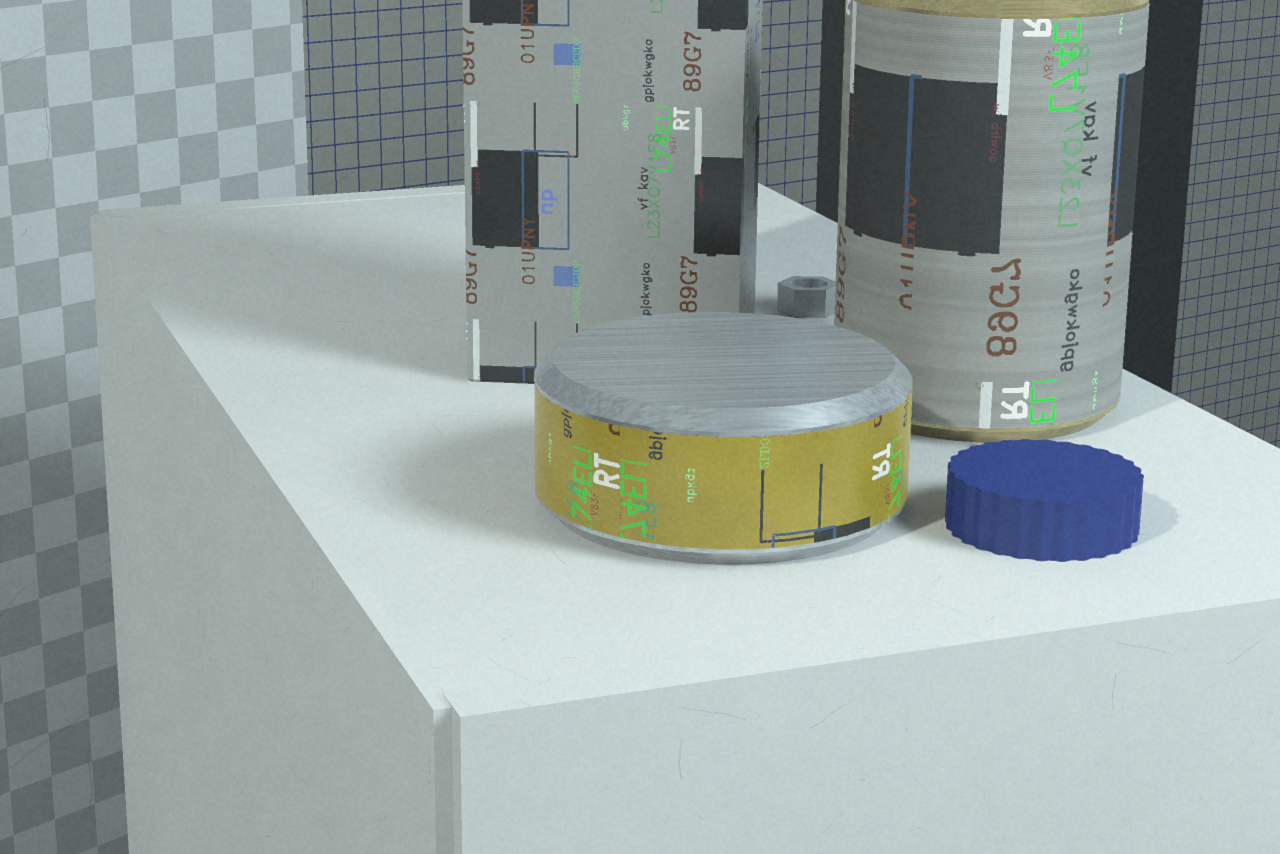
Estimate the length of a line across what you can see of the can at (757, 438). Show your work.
Actual size ~ 8.2 cm
Endpoints: (534, 438), (909, 438)
Apparent size = 909 - 534 = 375 px
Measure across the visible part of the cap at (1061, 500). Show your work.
Actual size ~ 4.2 cm
Endpoints: (946, 492), (1140, 507)
Apparent size = sqrt((1140 - 946)**2 + (507 - 492)**2) = 195 px
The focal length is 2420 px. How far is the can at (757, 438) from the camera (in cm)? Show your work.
Depth = focal length * actual size / apparent size = 2420 * 8.2 / 375 = 52.9 cm
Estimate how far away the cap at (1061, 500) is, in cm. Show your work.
Depth = focal length * actual size / apparent size = 2420 * 4.2 / 195 = 52.1 cm
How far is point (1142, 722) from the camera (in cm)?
49.7
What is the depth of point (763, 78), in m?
3.465
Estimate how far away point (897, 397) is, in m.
0.526
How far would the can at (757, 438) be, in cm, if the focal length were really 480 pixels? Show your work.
Depth = focal length * actual size / apparent size = 480 * 8.2 / 375 = 10.5 cm
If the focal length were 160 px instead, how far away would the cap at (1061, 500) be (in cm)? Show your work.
Depth = focal length * actual size / apparent size = 160 * 4.2 / 195 = 3.4 cm
